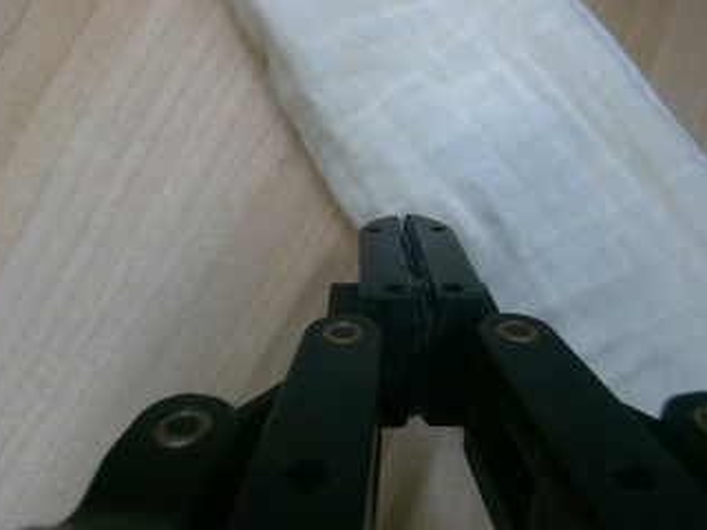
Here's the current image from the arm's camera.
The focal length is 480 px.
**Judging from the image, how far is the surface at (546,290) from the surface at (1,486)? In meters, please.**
That's roughly 0.117 m.

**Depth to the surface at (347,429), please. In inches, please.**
It's about 2.2 in away.

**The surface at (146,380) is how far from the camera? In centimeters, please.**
I'd estimate 10.2 cm.

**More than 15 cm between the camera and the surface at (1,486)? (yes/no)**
no

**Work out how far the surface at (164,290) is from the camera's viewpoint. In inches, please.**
The surface at (164,290) sits about 4.2 in away.

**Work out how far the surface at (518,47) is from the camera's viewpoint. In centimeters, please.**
It's 12.0 cm away.

